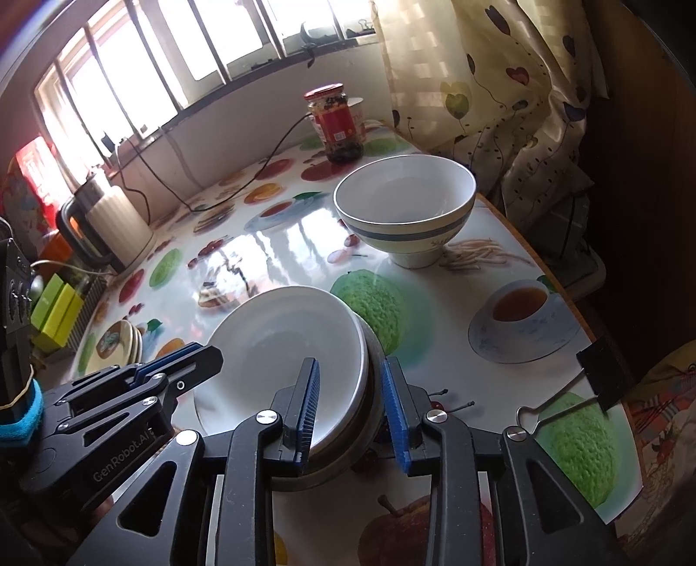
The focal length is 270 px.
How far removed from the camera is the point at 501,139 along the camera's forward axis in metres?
0.382

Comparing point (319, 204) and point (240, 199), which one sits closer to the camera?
point (319, 204)

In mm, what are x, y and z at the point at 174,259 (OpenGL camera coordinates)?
(-306, 64, -398)

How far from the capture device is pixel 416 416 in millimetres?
80

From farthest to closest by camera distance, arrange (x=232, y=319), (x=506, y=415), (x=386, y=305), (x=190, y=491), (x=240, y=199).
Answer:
(x=240, y=199) > (x=386, y=305) > (x=232, y=319) > (x=506, y=415) > (x=190, y=491)

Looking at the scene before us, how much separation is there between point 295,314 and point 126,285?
49.9 cm

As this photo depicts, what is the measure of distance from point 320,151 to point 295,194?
17.8cm

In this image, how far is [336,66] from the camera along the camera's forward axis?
17.63 inches

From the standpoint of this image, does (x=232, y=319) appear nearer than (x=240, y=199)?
Yes

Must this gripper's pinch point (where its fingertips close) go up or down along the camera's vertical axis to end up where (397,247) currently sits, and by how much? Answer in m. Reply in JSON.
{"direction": "up", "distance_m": 0.069}

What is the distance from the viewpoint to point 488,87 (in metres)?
0.339

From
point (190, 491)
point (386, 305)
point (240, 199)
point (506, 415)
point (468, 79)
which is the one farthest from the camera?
point (240, 199)

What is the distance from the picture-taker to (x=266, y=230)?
13.68 inches

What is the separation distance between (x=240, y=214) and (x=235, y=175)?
25.1cm

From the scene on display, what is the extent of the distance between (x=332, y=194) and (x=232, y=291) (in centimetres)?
19.0

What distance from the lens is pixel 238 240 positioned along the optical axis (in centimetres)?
35.5

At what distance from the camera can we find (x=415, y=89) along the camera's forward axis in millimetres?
398

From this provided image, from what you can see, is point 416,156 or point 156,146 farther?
point 156,146

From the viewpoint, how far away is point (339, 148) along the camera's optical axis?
1.293ft

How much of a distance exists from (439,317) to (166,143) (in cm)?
72.9

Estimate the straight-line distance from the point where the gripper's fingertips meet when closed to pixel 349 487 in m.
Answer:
0.086

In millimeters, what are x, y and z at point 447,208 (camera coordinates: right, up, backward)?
(85, 74, -208)

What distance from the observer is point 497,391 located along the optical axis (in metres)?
0.148

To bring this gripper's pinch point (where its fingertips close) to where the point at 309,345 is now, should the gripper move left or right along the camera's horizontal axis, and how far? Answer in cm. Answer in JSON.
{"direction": "left", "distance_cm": 2.6}

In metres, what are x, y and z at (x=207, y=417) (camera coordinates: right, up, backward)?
(-0.085, -0.074, -0.133)

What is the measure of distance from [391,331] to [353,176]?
13.8 centimetres

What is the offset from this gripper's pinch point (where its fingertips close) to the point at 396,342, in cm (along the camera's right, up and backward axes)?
(3.5, 0.1, -6.4)
